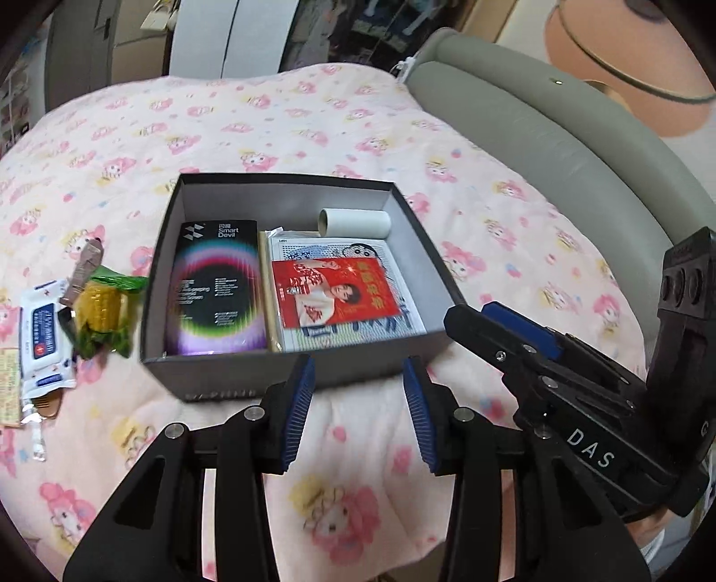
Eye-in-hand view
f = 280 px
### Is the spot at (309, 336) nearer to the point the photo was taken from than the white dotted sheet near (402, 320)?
Yes.

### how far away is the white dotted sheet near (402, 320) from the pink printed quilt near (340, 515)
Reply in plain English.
The Euclidean distance from the pink printed quilt near (340, 515) to the white dotted sheet near (402, 320) measures 22.8 centimeters.

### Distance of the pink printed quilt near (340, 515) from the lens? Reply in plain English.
The pink printed quilt near (340, 515) appears at a camera distance of 19.0 centimeters.

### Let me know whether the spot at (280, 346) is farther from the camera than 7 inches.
Yes.

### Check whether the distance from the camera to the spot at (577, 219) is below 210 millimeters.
No.

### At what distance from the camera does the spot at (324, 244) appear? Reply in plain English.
The spot at (324, 244) lies at roughly 35.5 centimeters from the camera.

